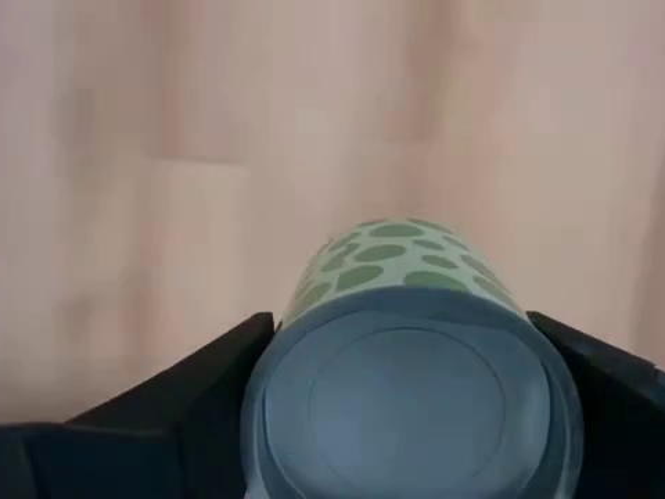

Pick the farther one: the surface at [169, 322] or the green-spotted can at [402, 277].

The surface at [169, 322].

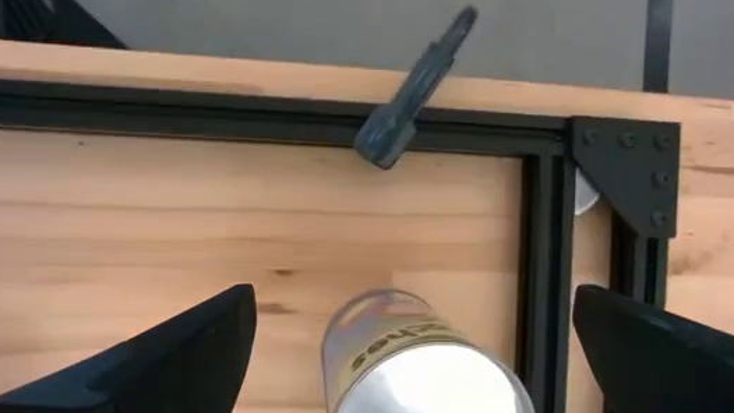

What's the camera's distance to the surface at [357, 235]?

0.249 m.

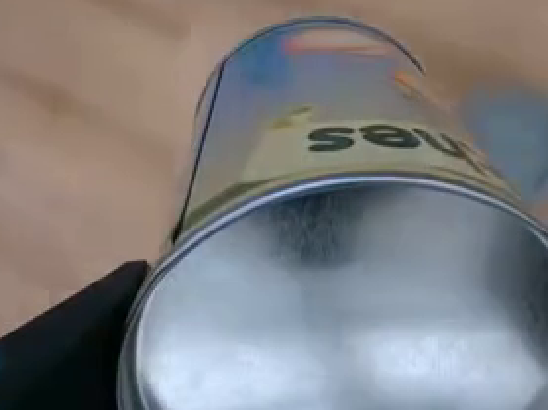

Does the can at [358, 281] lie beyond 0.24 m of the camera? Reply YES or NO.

NO.

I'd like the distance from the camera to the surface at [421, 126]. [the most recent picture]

0.110 m.

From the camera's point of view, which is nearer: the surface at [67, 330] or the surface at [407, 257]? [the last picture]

The surface at [67, 330].

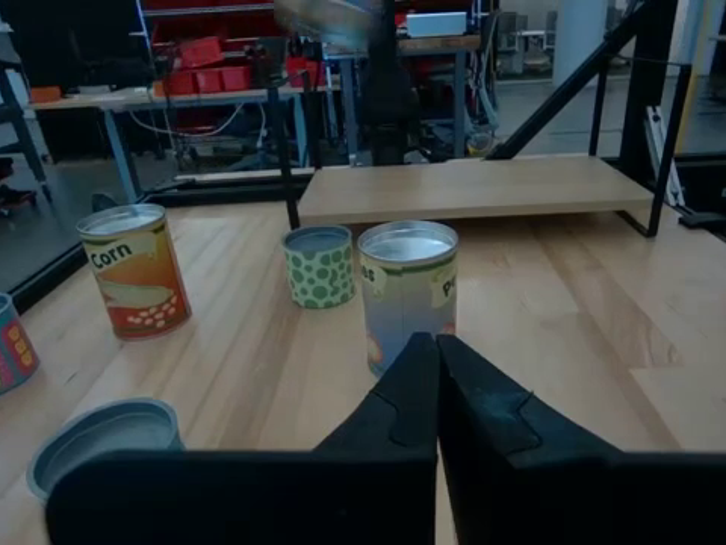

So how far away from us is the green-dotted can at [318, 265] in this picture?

0.444 m.

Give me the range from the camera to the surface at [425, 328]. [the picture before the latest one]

0.102 m.

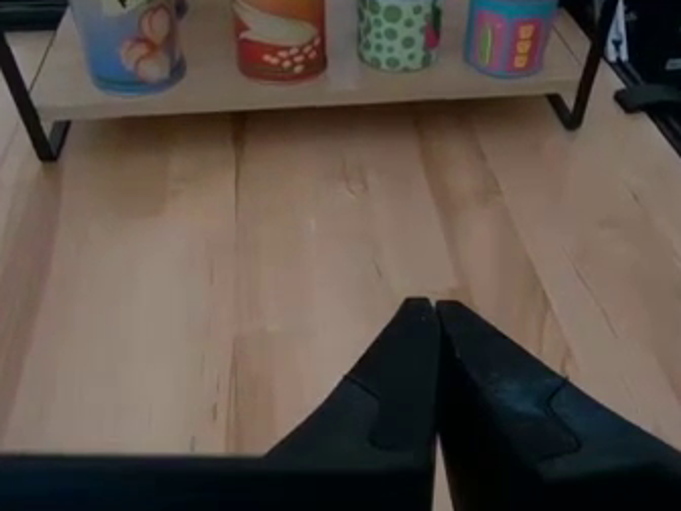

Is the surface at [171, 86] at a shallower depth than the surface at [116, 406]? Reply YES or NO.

NO.

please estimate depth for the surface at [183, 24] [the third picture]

0.433 m.

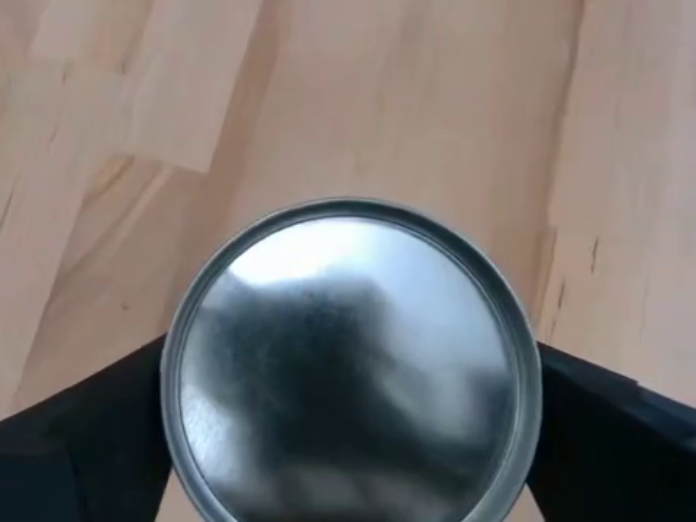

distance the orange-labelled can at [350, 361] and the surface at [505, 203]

0.136 m.

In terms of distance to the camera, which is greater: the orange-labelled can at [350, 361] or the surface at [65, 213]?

The surface at [65, 213].

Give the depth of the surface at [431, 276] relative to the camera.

0.086 m.

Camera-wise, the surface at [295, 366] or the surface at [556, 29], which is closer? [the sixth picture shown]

The surface at [295, 366].

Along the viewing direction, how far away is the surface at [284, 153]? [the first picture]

0.223 m.

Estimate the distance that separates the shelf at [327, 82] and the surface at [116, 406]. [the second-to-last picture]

0.264 m.

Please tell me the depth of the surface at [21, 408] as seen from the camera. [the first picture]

0.260 m.

